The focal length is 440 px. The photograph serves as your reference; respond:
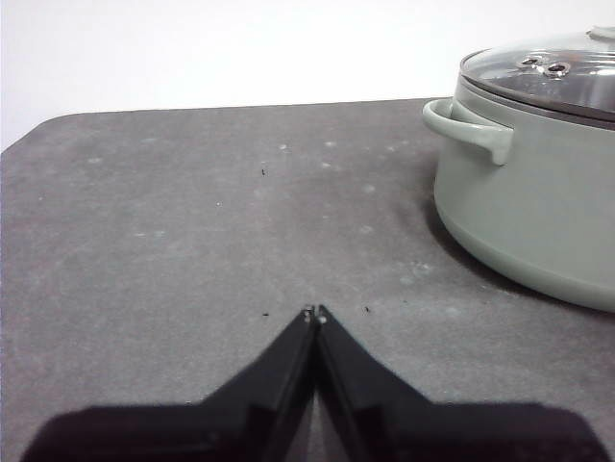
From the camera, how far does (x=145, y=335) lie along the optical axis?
296mm

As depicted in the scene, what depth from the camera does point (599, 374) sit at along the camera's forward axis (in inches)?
10.37

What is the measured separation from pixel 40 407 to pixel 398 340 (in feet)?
0.713

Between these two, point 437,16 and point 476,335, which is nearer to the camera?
point 476,335

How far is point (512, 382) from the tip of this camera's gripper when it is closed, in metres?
0.184

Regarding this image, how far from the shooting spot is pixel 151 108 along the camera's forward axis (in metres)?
0.746

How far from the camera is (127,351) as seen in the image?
0.284 meters

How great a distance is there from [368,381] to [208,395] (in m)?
0.195

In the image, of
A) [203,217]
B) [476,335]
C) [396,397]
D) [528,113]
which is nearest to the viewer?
[396,397]

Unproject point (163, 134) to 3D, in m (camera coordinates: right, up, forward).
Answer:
(-0.220, 0.142, 0.639)

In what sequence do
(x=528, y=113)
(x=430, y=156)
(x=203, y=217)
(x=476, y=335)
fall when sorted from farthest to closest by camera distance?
1. (x=430, y=156)
2. (x=203, y=217)
3. (x=476, y=335)
4. (x=528, y=113)

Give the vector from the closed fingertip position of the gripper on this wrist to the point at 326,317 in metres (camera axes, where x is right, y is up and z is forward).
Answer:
(0.003, 0.003, -0.012)

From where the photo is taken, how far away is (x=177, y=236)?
1.317ft

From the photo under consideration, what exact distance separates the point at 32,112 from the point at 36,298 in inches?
20.57

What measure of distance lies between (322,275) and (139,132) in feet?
1.441

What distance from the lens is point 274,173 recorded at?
516mm

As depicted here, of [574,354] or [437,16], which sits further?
[437,16]

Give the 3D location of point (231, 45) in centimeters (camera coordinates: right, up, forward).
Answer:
(-13.6, 30.3, 71.5)

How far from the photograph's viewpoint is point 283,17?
0.706 m

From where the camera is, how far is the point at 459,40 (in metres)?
0.759

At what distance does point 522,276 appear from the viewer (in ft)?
1.021

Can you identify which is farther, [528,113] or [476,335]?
[476,335]

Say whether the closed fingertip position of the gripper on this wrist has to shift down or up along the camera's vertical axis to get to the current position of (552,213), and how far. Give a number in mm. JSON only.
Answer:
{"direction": "up", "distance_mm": 38}

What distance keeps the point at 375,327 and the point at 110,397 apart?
16.9 cm

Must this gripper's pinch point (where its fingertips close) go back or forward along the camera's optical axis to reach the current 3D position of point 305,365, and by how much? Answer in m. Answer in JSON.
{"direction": "back", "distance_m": 0.028}

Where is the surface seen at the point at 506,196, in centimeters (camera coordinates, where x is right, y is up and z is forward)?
(13.0, 2.3, 29.6)

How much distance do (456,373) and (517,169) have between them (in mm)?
135
